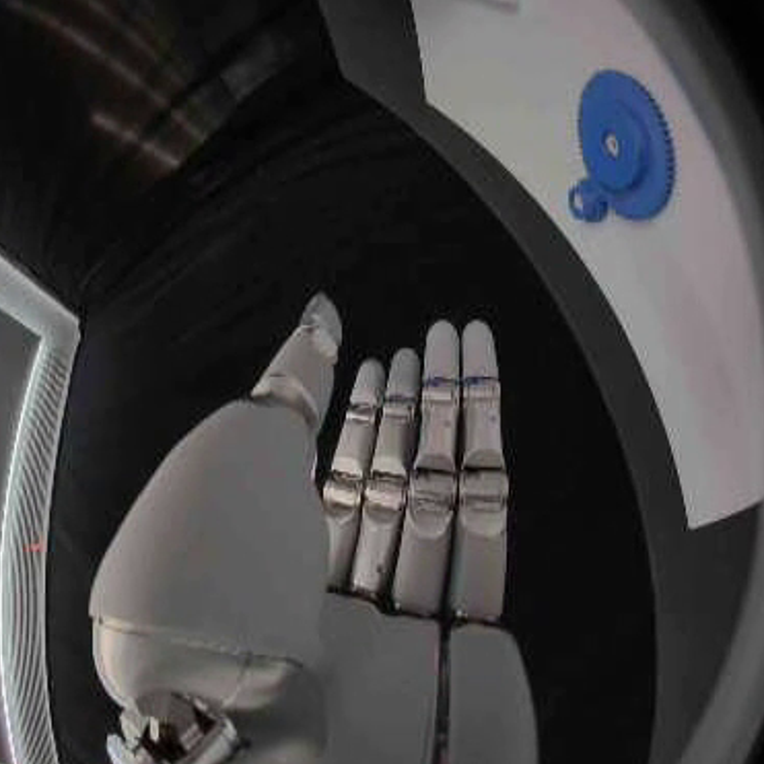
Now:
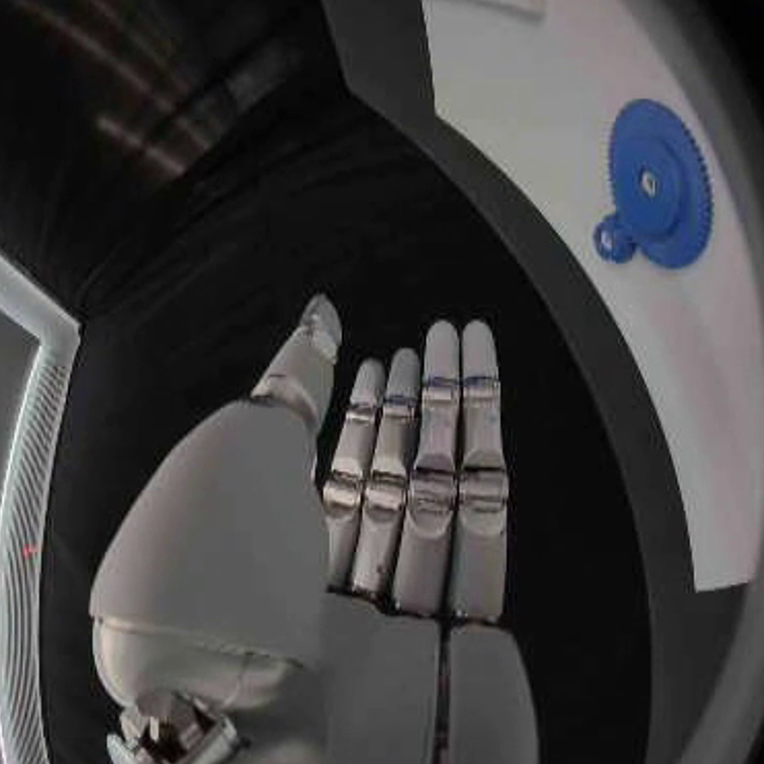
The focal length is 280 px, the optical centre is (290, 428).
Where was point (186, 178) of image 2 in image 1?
[182, 171]
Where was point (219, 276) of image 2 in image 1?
[218, 267]
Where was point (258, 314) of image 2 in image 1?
[257, 302]
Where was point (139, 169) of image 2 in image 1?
[135, 164]
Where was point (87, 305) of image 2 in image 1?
[87, 301]
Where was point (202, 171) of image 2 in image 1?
[198, 164]
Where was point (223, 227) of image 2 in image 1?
[220, 218]
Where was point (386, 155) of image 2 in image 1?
[381, 142]
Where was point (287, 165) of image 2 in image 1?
[283, 155]
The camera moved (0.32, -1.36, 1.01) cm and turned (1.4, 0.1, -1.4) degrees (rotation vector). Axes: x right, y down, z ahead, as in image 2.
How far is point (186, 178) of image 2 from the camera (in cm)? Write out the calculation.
Match in image 1: (182, 171)
Lens distortion: too large to triangulate
Estimated depth ≈ 91.9 cm
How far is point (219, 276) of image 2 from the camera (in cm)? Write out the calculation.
Match in image 1: (218, 267)
Lens distortion: too large to triangulate
Estimated depth ≈ 88.6 cm
